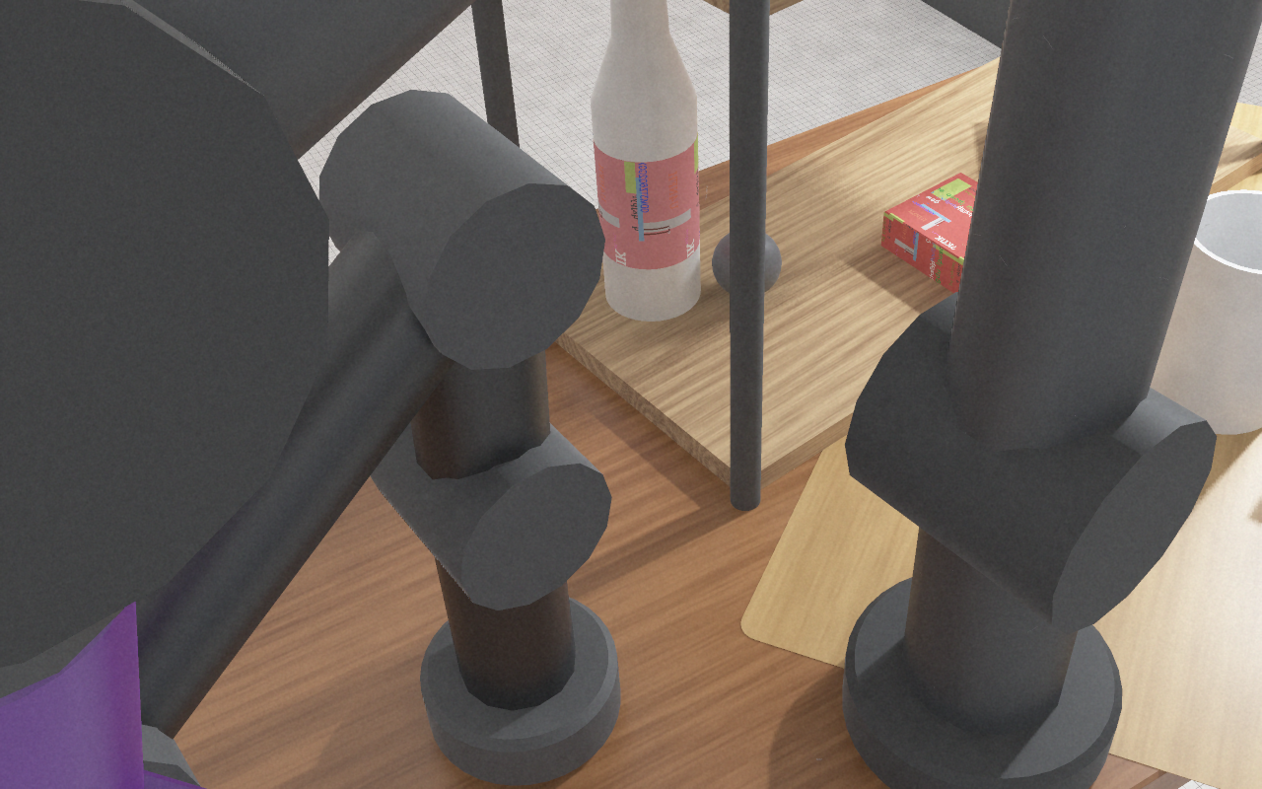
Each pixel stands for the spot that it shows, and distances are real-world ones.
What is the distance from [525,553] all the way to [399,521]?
9.30 inches

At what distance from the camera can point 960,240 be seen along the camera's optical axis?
33.45 inches

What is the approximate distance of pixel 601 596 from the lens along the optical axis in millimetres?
715

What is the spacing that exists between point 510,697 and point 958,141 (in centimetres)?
55.7

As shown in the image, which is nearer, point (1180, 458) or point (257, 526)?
point (257, 526)

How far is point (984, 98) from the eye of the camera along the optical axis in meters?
1.021

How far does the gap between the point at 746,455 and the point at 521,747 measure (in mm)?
199

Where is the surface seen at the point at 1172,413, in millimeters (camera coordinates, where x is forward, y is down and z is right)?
(491, 7, 191)

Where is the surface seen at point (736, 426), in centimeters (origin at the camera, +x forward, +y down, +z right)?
(71.3, 1.6, 5.4)

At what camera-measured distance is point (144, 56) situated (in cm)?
15.6

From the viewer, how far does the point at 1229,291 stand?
71.7 cm

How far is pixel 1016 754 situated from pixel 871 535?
0.547 ft

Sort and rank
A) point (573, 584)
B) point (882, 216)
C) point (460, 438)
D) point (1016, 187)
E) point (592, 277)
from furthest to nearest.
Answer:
1. point (882, 216)
2. point (573, 584)
3. point (460, 438)
4. point (592, 277)
5. point (1016, 187)

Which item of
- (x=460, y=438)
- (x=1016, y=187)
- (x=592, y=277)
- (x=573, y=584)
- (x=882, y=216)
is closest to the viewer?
(x=1016, y=187)

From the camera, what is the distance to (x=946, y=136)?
986 mm

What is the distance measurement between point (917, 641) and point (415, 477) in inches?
8.96

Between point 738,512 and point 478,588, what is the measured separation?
24.8 centimetres

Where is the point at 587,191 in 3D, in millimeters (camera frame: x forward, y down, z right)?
(2499, -364, -79)

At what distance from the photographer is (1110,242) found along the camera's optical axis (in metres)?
0.430

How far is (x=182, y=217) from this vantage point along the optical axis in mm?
170

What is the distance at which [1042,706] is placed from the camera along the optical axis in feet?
1.960

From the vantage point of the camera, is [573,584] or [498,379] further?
[573,584]

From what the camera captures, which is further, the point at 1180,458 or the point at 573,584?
the point at 573,584
